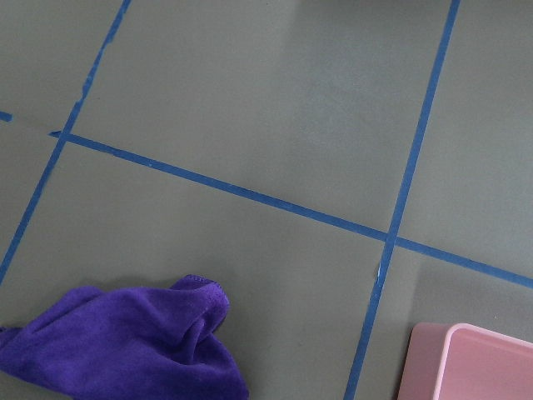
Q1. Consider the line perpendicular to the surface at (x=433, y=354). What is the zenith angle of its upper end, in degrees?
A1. 85°

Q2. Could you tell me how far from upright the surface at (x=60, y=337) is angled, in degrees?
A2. 54°

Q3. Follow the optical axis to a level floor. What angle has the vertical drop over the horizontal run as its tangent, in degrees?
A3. 79°

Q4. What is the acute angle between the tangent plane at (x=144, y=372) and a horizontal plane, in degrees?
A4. 8°

